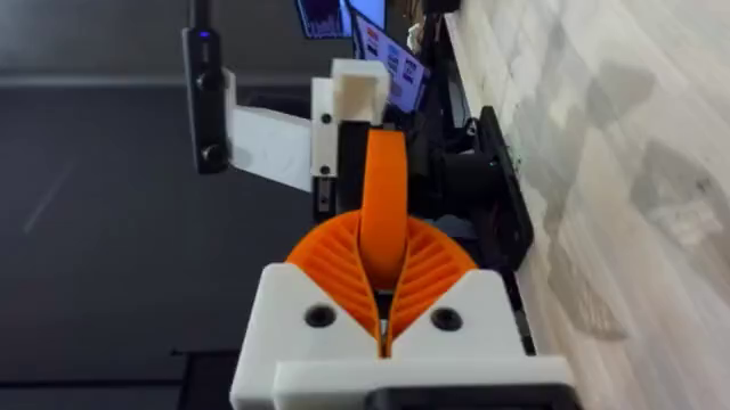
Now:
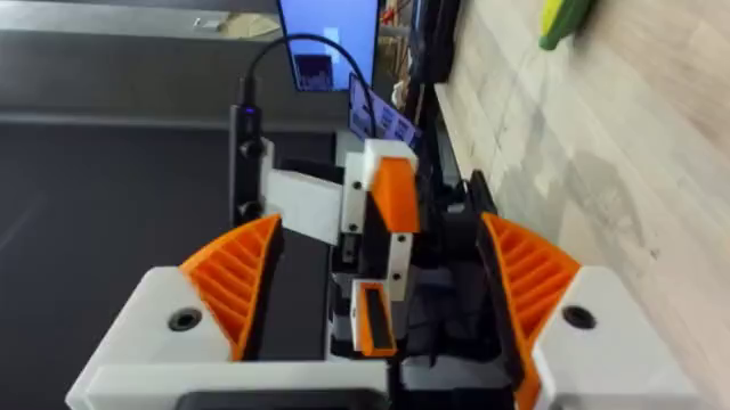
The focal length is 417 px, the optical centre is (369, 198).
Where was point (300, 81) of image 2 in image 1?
[309, 28]
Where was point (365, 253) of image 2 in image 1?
[341, 199]
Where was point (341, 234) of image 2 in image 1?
[314, 178]
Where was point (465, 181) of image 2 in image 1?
[474, 120]
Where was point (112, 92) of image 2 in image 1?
[123, 49]
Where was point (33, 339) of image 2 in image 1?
[65, 294]
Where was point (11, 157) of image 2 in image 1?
[31, 118]
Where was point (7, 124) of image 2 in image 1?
[25, 85]
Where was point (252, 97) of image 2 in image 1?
[208, 19]
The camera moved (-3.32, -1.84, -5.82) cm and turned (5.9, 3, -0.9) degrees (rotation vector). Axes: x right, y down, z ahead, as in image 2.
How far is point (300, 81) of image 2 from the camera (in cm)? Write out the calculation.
Same point in image 1: (309, 28)
Lens distortion: small
Without the rotation = (309, 28) rotated by (-5.9, -3, 0.9) degrees = (291, 74)
Parallax in x = 291 − 300 = -9 px, too small to triangulate
Estimated depth ≈ 179.3 cm
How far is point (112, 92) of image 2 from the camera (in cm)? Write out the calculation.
Same point in image 1: (123, 49)
Lens distortion: small
Without the rotation = (123, 49) rotated by (-5.9, -3, 0.9) degrees = (103, 88)
Parallax in x = 103 − 112 = -9 px, too small to triangulate
Estimated depth ≈ 309.0 cm
